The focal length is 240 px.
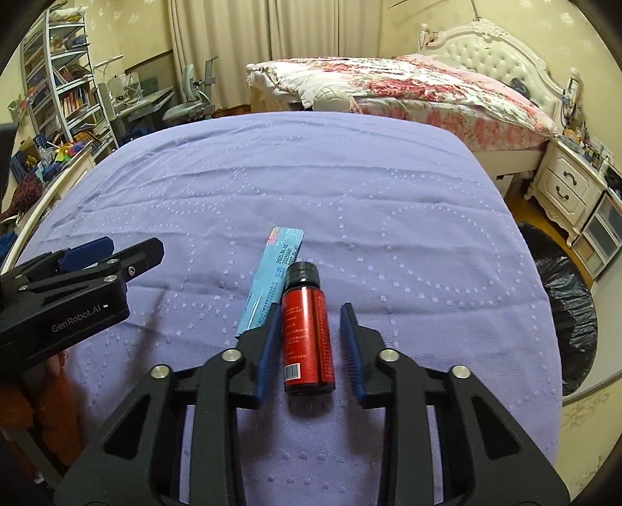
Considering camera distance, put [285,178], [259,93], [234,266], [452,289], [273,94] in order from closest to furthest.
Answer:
[452,289] → [234,266] → [285,178] → [273,94] → [259,93]

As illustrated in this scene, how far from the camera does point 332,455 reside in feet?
0.27

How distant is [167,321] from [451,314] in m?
0.18

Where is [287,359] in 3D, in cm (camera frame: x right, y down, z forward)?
(-1.1, 4.7, 9.7)

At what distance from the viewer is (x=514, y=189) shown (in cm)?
119.8

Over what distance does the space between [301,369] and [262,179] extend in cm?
18.9

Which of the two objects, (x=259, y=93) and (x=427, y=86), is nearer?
(x=427, y=86)

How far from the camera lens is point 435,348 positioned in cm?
11.4

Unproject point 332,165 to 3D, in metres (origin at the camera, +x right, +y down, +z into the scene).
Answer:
(0.021, -0.089, 0.239)

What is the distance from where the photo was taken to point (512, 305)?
121 mm

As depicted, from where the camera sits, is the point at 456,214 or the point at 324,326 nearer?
the point at 324,326

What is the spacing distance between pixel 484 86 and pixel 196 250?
1.95m

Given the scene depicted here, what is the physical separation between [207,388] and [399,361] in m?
0.06

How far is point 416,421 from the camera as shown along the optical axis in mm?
46

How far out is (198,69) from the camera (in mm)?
1828

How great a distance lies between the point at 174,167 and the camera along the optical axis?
0.886 ft

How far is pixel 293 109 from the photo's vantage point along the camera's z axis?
0.71 meters

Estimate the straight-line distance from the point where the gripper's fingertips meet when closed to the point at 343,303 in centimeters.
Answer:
2.0

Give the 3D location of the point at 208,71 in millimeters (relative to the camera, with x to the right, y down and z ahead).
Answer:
(-962, -1679, 1613)

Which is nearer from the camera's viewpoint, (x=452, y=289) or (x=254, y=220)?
(x=452, y=289)

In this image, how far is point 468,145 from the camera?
747 mm

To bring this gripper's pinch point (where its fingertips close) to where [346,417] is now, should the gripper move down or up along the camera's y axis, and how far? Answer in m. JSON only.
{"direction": "down", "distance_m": 0.044}

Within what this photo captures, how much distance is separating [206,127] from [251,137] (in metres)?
0.14

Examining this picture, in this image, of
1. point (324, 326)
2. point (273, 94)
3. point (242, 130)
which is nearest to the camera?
point (324, 326)

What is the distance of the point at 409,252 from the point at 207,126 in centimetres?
41.1

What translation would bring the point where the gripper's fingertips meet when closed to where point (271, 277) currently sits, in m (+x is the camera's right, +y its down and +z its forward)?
(-0.026, -0.020, 0.017)

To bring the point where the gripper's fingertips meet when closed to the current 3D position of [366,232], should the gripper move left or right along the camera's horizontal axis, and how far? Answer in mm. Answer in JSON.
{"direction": "right", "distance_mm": 39}
